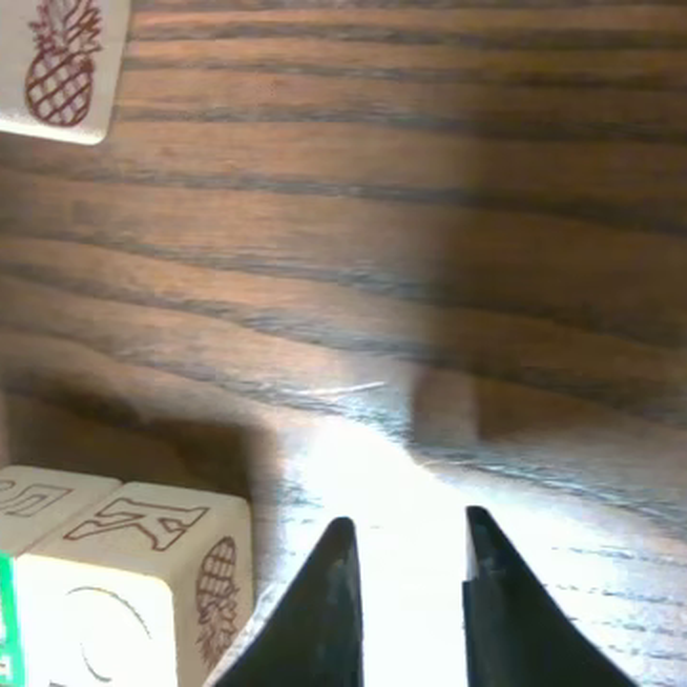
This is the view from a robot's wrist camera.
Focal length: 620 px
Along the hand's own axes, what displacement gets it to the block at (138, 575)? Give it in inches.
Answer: Left 1.6 inches, down 0.1 inches and forward 0.0 inches.
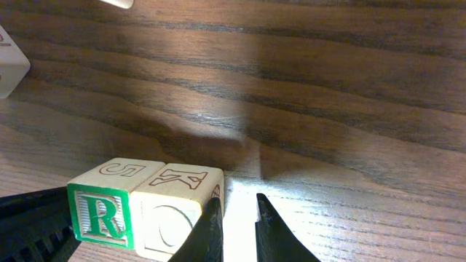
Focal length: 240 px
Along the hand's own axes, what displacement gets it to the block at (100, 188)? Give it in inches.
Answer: Left 2.0 inches, up 0.5 inches and forward 0.1 inches.
